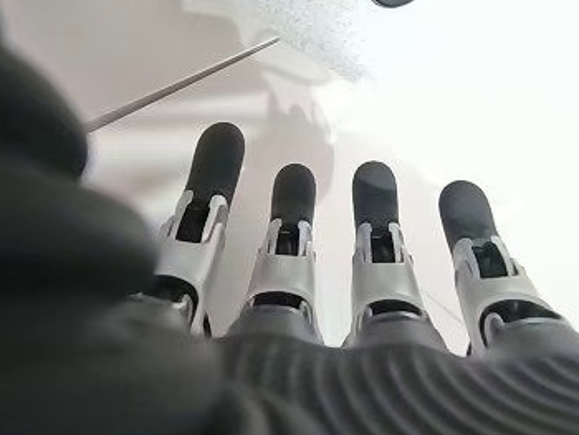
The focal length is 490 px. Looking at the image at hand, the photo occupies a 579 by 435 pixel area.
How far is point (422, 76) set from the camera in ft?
1.703

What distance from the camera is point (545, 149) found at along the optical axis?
0.532 m

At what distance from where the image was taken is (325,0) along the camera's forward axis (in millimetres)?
500

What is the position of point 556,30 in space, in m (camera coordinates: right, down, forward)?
(0.272, -0.190, 0.485)

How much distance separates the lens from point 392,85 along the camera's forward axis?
20.72 inches

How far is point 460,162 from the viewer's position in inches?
21.53

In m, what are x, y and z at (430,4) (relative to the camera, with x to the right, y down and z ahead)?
(0.146, -0.219, 0.491)

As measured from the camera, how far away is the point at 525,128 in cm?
52.6

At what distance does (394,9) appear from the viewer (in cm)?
49.7

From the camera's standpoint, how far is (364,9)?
50.0 centimetres

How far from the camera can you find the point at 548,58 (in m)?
0.497
